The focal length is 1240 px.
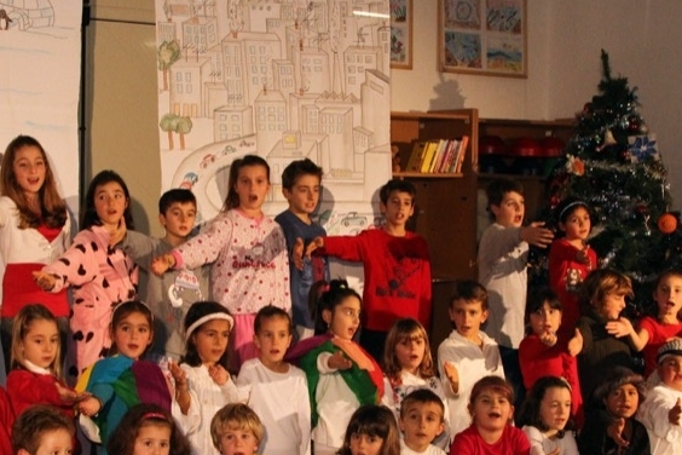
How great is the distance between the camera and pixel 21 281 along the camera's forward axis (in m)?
5.25

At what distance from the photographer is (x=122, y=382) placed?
4816 mm

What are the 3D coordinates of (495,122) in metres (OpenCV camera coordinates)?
(1.02, -0.69, 8.22)

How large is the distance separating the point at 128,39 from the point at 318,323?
2.36 m

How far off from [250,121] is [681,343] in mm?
2348

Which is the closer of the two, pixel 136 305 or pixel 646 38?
pixel 136 305

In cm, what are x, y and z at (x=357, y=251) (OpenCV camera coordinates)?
(8, 12, 620)

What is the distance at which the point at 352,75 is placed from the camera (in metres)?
6.51

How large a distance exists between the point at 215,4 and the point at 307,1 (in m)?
0.53

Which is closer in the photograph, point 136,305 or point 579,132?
point 136,305

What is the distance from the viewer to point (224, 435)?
463 cm

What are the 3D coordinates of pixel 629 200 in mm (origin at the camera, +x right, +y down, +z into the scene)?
(1692, -159, 7317)

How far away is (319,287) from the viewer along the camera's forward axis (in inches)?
232

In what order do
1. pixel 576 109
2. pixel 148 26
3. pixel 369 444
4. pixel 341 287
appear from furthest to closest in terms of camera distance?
pixel 576 109 > pixel 148 26 > pixel 341 287 > pixel 369 444

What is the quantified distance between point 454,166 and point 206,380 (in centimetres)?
296

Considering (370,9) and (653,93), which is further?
(653,93)

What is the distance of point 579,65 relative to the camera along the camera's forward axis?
857cm

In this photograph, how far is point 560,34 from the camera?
8.69 metres

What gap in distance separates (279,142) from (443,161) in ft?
5.13

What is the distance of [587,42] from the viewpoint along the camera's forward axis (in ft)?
28.0

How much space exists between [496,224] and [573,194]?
86 cm

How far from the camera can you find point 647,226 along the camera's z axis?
24.0ft

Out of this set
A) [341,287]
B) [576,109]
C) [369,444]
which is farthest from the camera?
[576,109]
